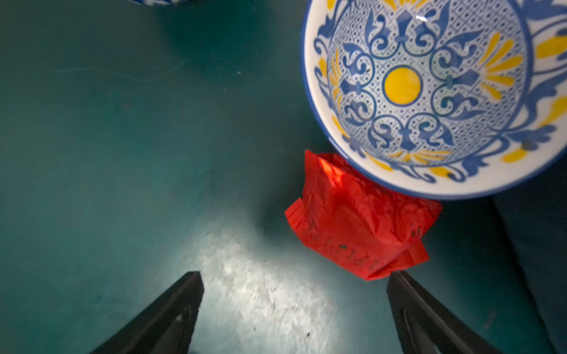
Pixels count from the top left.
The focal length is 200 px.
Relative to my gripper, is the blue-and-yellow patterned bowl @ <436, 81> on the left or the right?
right
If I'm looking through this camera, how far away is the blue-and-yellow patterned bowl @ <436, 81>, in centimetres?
12.3
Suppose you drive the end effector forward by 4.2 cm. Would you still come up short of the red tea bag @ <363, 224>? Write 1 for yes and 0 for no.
0
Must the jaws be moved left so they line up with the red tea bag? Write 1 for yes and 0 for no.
0
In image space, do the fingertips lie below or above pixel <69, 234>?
below
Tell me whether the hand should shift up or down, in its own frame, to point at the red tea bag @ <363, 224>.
up
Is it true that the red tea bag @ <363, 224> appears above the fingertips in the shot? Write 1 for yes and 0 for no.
1
